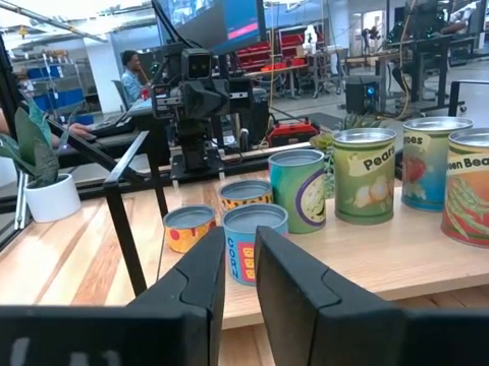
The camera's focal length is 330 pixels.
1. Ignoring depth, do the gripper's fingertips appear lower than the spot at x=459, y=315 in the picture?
No.
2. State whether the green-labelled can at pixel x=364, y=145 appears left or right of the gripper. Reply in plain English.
Should be right.
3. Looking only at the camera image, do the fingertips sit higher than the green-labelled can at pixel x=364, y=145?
No.
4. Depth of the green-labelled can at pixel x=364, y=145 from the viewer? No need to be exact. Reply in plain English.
Around 14 inches.
